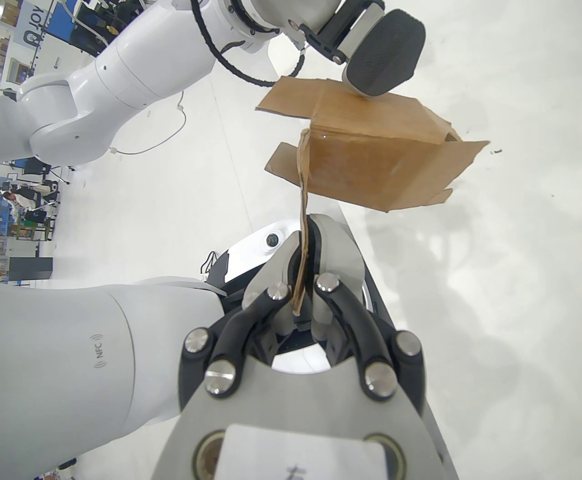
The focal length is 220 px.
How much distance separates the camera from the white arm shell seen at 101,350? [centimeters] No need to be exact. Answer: Approx. 24 cm.
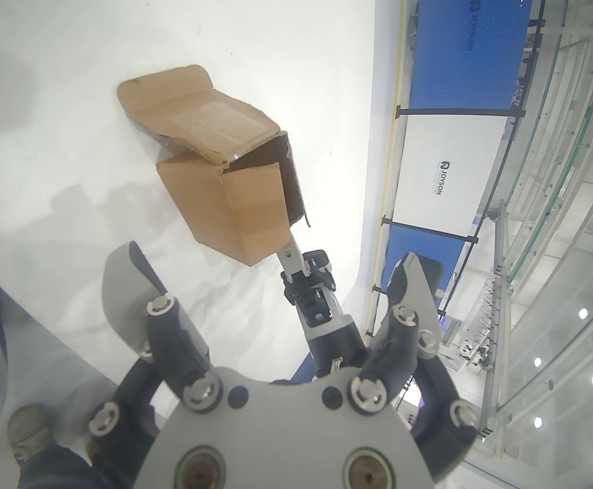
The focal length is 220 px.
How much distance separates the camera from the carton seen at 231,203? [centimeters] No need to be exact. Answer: Approx. 15 cm.
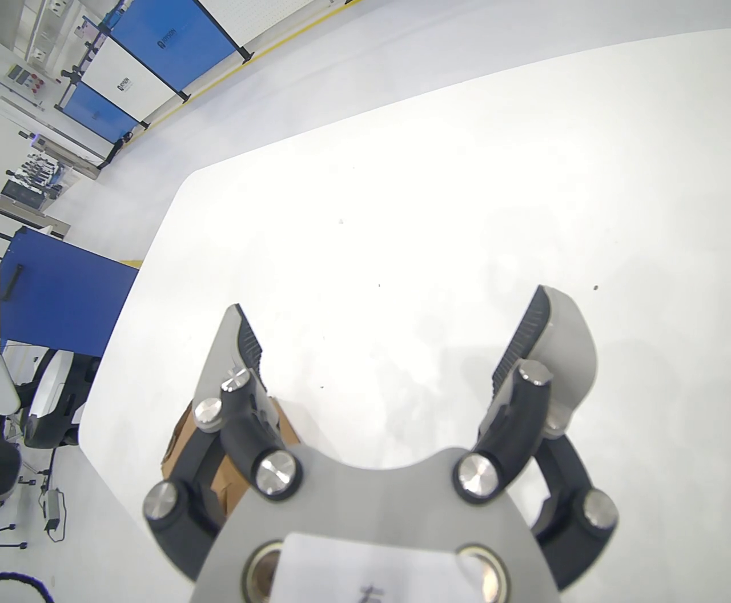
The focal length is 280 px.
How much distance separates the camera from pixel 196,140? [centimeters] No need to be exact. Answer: Approx. 269 cm.
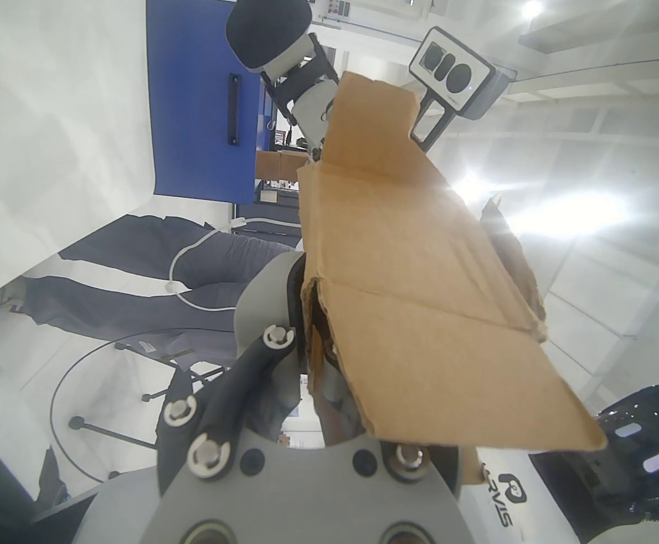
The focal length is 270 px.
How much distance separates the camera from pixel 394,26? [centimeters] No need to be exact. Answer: Approx. 524 cm.
